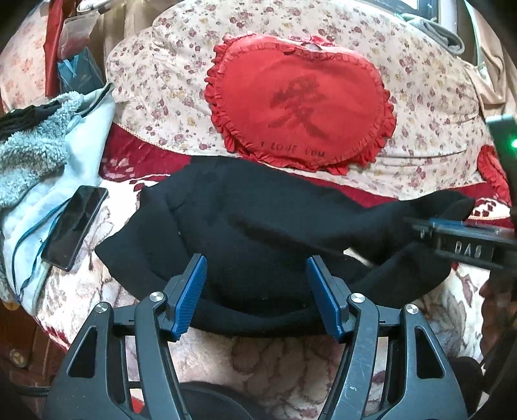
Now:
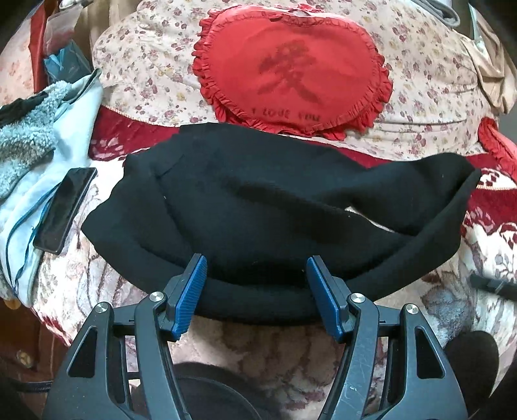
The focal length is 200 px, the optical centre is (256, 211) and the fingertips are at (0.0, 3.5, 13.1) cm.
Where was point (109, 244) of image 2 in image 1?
[122, 267]
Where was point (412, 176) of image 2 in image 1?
[408, 214]
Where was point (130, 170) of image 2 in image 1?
[145, 203]
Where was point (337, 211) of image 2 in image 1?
[336, 254]
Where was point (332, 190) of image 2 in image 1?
[332, 232]
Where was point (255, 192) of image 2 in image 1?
[260, 233]
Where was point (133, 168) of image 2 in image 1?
[149, 200]
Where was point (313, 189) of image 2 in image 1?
[314, 231]
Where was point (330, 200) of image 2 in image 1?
[330, 242]
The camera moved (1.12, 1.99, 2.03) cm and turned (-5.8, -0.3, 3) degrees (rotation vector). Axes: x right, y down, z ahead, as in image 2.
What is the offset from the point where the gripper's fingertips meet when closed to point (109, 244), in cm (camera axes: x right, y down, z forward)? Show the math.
In image 1: (122, 267)
Lens distortion: too large to triangulate
Estimated depth ~ 13.6 cm
Right of the camera ~ -12.7 cm
Down from the camera ~ 2.9 cm
From the fingertips = (right, down, depth) - fingertips = (-12.7, 2.9, 13.6) - (0.0, 3.5, 13.1) = (-12.7, -0.6, 0.5) cm
Would the fingertips close on that exact spot? no
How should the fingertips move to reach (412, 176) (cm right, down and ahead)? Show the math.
In image 1: (408, 214)
Lens distortion: too large to triangulate
Estimated depth ~ 19.3 cm
Right of the camera ~ 19.9 cm
Down from the camera ~ -4.5 cm
From the fingertips = (right, down, depth) - fingertips = (19.9, -4.5, 19.3) - (0.0, 3.5, 13.1) = (19.9, -8.0, 6.2) cm
Would the fingertips close on that exact spot? no
